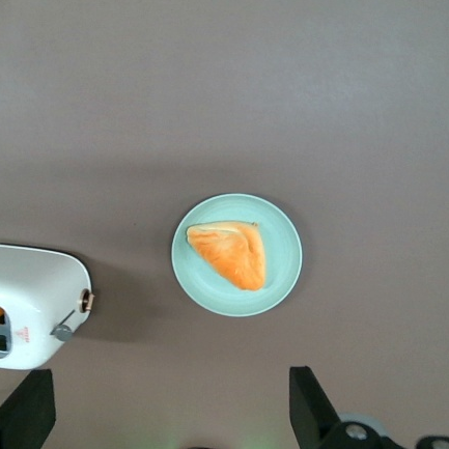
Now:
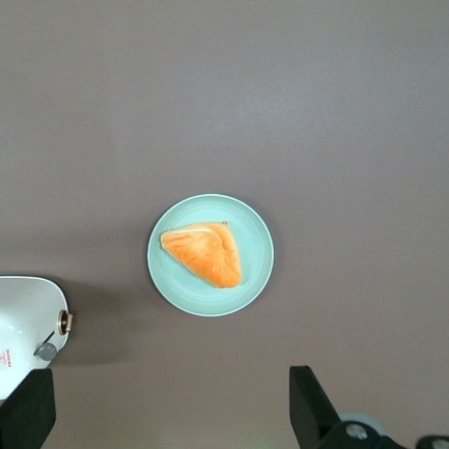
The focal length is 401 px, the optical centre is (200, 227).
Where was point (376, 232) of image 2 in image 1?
[418, 254]
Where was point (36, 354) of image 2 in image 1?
[53, 333]
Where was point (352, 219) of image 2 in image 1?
[393, 236]
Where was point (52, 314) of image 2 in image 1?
[73, 294]
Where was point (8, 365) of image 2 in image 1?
[26, 341]
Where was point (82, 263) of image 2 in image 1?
[108, 245]
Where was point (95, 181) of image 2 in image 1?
[128, 166]
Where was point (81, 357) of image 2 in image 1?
[100, 333]
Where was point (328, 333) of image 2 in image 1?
[348, 348]
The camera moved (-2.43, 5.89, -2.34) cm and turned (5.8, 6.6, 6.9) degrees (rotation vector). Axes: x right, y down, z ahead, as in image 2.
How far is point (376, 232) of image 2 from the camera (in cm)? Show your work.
Match in image 1: (418, 254)
Lens distortion: small
Corrected for the turn = (418, 254) rotated by (-5.8, -6.6, -6.9) degrees = (367, 270)
Parallax in y = 270 − 232 = 38 px
Pixels from centre = 270 − 227 = 43 px
Depth = (focal length × move down − pixels from centre × move ahead) / parallax = (401 × 5.89 − 43 × (-2.34)) / 38 = (2361.89 − (-100.62)) / 38 = 2462.51 / 38 = 64.8 cm
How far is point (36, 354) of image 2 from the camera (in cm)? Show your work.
Match in image 1: (53, 333)
Lens distortion: small
Corrected for the turn = (53, 333) rotated by (-5.8, -6.6, -6.9) degrees = (10, 406)
Parallax in y = 406 − 354 = 52 px
Pixels from centre = 406 − 227 = 179 px
Depth = (focal length × move down − pixels from centre × move ahead) / parallax = (401 × 5.89 − 179 × (-2.34)) / 52 = (2361.89 − (-418.86)) / 52 = 2780.75 / 52 = 53.5 cm
